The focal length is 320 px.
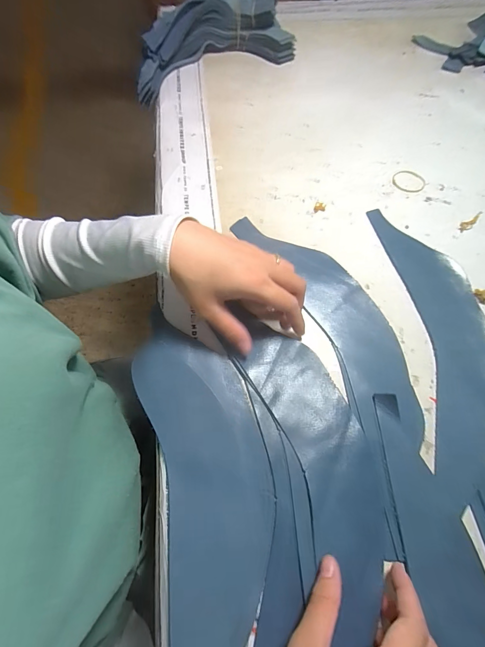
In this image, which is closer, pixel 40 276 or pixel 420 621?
pixel 420 621

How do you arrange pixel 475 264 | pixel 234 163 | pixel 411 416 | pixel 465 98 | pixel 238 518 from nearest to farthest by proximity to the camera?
pixel 238 518
pixel 411 416
pixel 475 264
pixel 234 163
pixel 465 98

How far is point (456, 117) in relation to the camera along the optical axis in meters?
0.45

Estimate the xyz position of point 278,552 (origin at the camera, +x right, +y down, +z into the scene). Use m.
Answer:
(0.027, 0.174, 0.240)

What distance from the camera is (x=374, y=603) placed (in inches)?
8.86

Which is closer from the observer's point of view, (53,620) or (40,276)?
(53,620)

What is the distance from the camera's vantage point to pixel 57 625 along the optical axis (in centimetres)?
14.9

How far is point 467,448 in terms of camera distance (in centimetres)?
27.3

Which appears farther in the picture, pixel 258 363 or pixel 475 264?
pixel 475 264

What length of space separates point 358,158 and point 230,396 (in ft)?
1.13

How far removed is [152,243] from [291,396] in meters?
0.17

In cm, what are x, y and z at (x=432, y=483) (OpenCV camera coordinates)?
(15.7, 13.2, 26.2)

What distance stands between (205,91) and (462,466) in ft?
1.80

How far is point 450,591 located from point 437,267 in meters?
0.29

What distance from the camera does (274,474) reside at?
10.31 inches

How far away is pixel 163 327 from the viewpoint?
316 mm

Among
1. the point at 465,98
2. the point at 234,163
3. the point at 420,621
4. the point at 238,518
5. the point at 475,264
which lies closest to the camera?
the point at 420,621

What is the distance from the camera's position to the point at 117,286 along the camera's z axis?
4.180 feet

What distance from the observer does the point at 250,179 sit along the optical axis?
1.289ft

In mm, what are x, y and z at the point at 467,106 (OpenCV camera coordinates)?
(325, -313, 456)

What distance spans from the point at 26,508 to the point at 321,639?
182mm

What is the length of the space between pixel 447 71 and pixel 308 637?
707mm

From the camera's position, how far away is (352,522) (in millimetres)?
249
